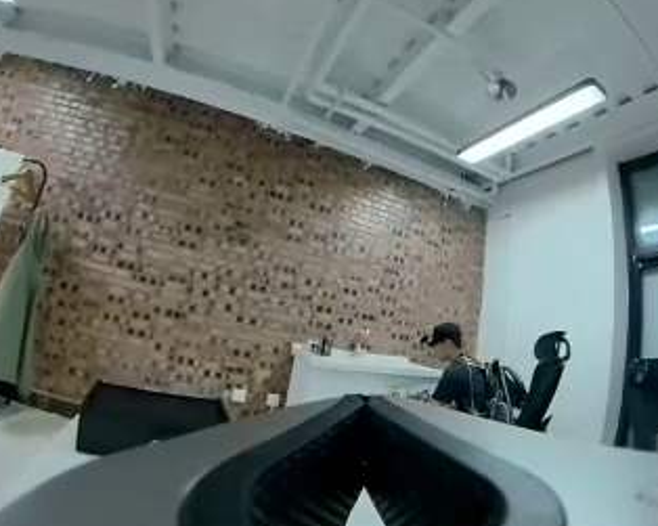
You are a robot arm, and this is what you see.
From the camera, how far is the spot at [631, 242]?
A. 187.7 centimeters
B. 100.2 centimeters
A
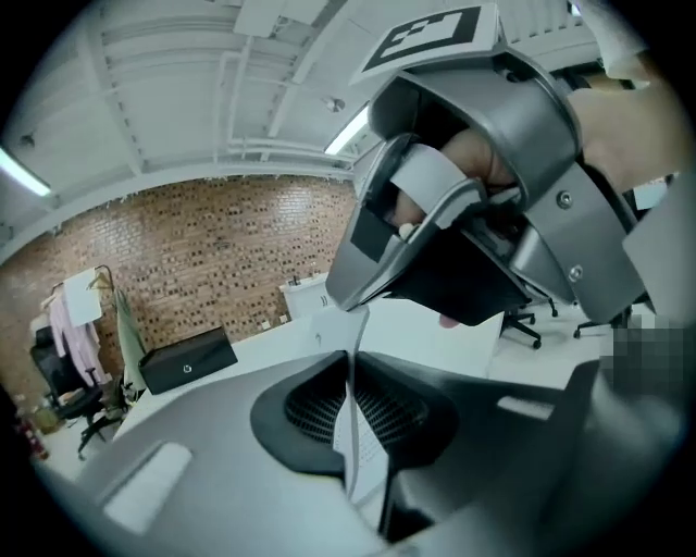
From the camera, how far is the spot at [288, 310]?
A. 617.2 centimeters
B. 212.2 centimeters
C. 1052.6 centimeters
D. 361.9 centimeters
B
